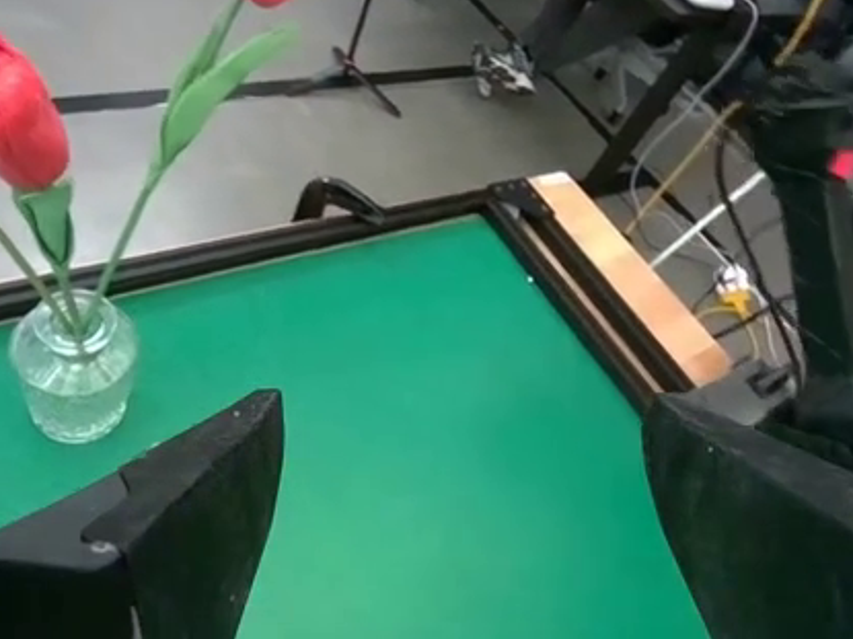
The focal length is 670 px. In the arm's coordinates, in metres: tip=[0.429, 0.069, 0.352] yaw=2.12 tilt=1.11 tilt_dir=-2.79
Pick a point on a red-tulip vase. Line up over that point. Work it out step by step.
Red-tulip vase: pixel (72, 366)
Spot straight below the gripper: below the image
Offset right in the image ≈ -0.100 m
Offset up in the image ≈ 0.172 m
Image right, in the arm's axes = (cos(yaw), sin(yaw)) = (cos(2.12), sin(2.12)) = (-0.522, 0.853)
Image up, in the arm's axes = (-sin(yaw), cos(yaw)) = (-0.853, -0.522)
Move = offset right · image right + offset up · image up = -0.100 · (-0.522, 0.853) + 0.172 · (-0.853, -0.522) = (-0.095, -0.175) m
Target = tip + move = (0.429, 0.069) + (-0.095, -0.175) = (0.334, -0.106) m
Distance to move = √((-0.095)² + (-0.175)²) = 0.199 m
Lined up to begin with (within 0.02 m)? 0.199 ≥ 0.02, so no
